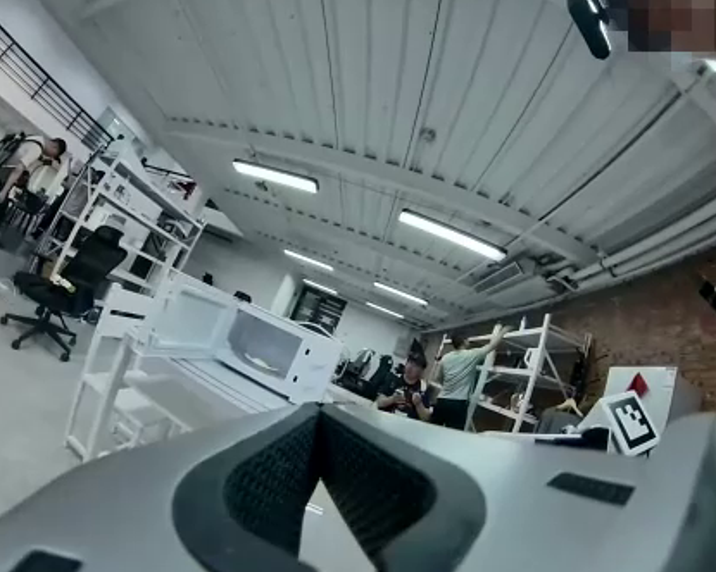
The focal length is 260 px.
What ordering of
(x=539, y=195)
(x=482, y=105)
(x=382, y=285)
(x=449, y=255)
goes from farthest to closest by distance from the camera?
(x=382, y=285)
(x=449, y=255)
(x=539, y=195)
(x=482, y=105)

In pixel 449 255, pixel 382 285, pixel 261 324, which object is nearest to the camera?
pixel 261 324

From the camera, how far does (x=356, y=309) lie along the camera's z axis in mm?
4894

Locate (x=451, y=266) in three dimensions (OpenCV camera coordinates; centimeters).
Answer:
(148.8, -31.0, 413.2)

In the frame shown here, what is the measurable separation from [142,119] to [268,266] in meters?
3.141

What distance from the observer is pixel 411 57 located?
1388mm

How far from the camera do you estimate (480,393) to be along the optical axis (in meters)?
2.906

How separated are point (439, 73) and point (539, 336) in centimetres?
241.4

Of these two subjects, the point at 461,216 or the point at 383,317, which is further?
the point at 383,317

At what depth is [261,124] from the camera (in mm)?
2435

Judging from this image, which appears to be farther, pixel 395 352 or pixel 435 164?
pixel 395 352

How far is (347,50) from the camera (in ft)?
4.747

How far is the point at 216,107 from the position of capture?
2.296 m

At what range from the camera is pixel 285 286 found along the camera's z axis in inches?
175.97

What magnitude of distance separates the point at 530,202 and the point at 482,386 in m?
2.070

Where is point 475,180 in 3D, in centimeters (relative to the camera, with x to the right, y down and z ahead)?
(110.5, -96.5, 227.0)

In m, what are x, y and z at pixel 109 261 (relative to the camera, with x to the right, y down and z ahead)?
(-2.046, -0.201, 1.577)

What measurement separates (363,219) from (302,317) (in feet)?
7.232

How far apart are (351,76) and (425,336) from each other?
4287 mm

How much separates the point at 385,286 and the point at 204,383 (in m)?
4.221

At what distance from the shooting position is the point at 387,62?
147.1 cm

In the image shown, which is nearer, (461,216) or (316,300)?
(461,216)

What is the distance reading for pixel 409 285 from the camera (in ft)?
16.001
